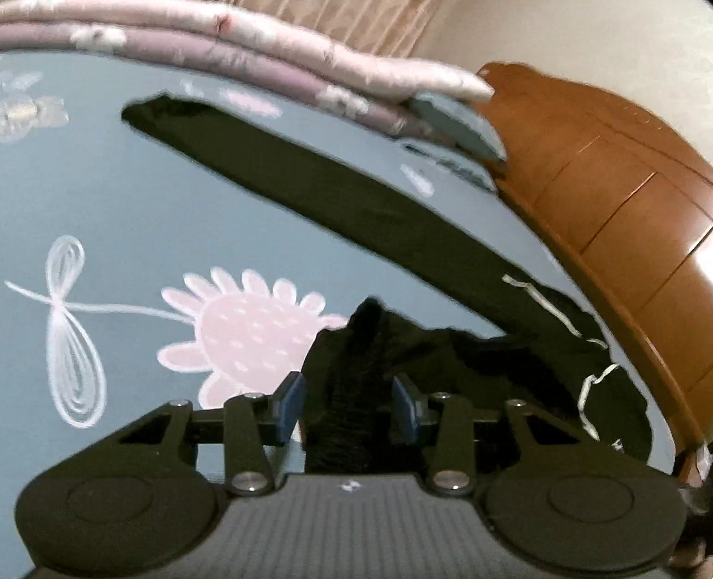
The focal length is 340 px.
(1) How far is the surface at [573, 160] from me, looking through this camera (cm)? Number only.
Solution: 93.2
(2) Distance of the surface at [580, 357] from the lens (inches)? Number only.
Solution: 17.3
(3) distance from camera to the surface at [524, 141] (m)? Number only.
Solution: 1.119
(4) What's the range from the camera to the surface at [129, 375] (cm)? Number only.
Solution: 15.2
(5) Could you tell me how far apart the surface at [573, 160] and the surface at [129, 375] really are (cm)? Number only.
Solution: 126.0
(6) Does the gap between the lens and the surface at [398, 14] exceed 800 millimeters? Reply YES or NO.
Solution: YES
